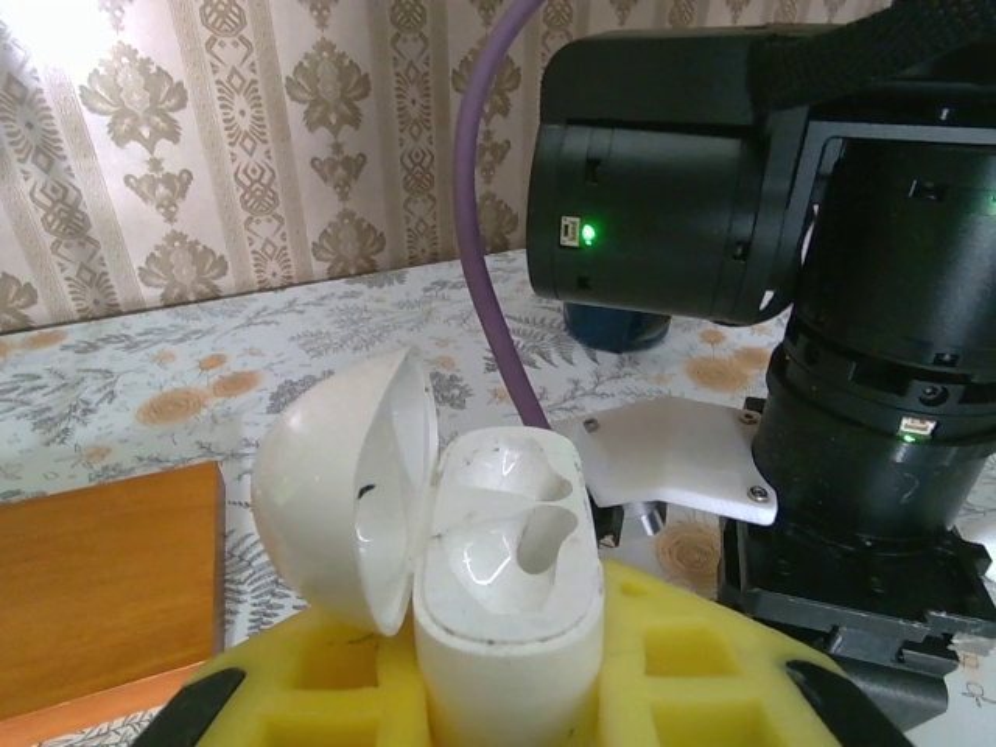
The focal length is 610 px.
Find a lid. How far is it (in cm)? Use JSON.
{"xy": [344, 466], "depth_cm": 6.0}
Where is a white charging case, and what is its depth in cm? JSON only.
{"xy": [478, 536], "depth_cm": 6.8}
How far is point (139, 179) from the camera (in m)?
0.468
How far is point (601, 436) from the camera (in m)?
0.206
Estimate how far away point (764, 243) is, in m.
0.135
